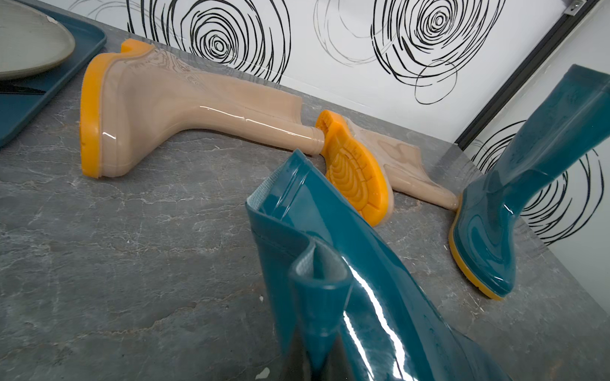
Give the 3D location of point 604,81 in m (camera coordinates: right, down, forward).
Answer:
(0.379, -0.130, 0.294)

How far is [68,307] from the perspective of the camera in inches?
7.24

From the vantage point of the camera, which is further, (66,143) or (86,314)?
(66,143)

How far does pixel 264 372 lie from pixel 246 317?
41 millimetres

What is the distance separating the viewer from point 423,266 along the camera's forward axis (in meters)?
0.343

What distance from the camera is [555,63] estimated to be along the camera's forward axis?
0.602 meters

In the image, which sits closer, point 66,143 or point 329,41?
point 66,143

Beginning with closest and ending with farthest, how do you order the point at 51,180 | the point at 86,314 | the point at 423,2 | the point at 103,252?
the point at 86,314
the point at 103,252
the point at 51,180
the point at 423,2

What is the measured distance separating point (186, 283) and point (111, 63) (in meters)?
0.204

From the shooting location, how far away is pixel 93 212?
0.759 feet

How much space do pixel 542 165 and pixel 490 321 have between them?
21.2 cm

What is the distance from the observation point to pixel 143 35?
50.7 centimetres

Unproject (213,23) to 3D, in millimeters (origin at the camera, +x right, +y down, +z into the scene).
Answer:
(-188, -323, 514)

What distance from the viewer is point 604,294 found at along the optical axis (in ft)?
1.591

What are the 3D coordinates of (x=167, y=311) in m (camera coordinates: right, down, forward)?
(-0.106, 0.088, 0.203)

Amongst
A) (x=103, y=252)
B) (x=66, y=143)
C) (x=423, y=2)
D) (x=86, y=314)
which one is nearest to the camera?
(x=86, y=314)

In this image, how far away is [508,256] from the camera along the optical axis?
34.5 centimetres

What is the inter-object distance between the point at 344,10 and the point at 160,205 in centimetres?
51.8

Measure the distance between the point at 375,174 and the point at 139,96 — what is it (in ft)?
0.850

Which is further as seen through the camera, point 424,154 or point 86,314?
point 424,154

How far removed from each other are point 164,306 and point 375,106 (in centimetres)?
64.5

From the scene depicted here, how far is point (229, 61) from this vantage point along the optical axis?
56.1 cm

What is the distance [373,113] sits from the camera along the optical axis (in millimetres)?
696
